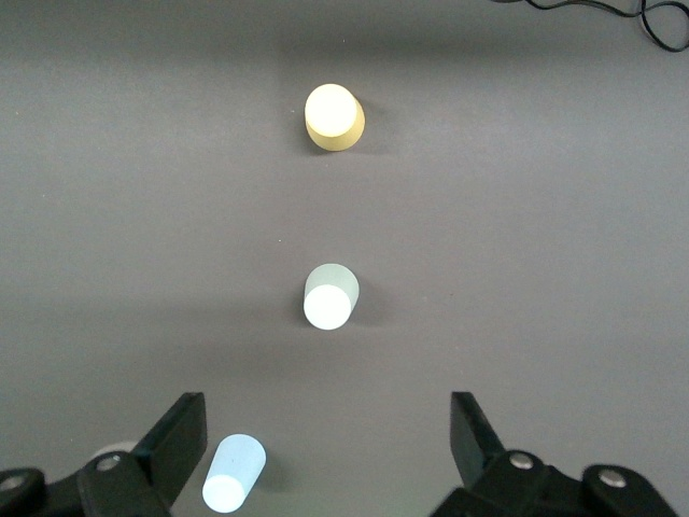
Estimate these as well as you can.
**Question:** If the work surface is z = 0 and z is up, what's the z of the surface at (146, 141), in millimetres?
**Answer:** about 0 mm

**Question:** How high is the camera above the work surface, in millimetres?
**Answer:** about 562 mm

